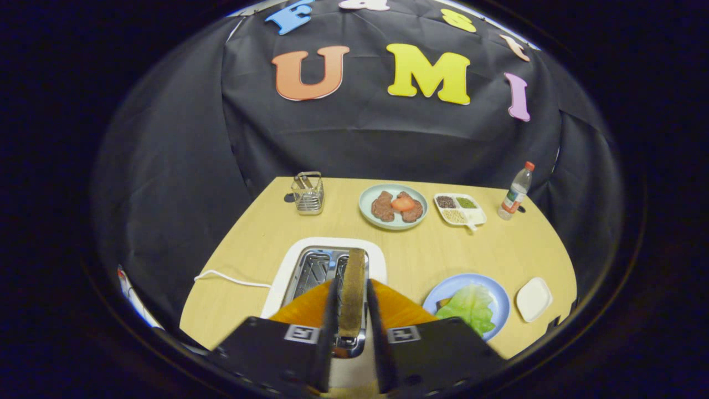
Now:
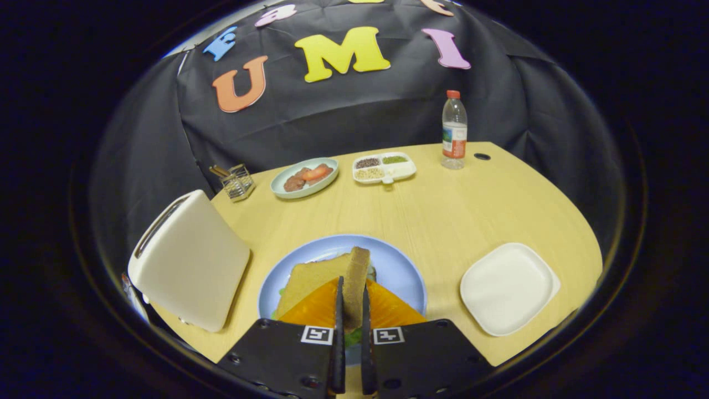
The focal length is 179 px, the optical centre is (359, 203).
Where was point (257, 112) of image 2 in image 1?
[324, 108]
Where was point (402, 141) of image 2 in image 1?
[456, 177]
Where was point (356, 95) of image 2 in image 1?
[432, 123]
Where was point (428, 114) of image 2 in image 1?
[482, 157]
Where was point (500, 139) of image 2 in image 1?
[525, 185]
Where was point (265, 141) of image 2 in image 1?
[325, 144]
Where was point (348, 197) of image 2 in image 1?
[441, 236]
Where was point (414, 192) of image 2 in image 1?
[486, 238]
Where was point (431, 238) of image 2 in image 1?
[500, 275]
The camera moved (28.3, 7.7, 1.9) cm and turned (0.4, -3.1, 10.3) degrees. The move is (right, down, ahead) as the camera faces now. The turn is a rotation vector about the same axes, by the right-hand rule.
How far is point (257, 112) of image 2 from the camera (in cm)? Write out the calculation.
Same point in image 1: (324, 108)
Lens distortion: too large to triangulate
Depth by eye ≈ 60.5 cm
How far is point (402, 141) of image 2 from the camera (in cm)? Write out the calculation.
Same point in image 1: (456, 177)
Lens distortion: too large to triangulate
Depth by eye ≈ 72.4 cm
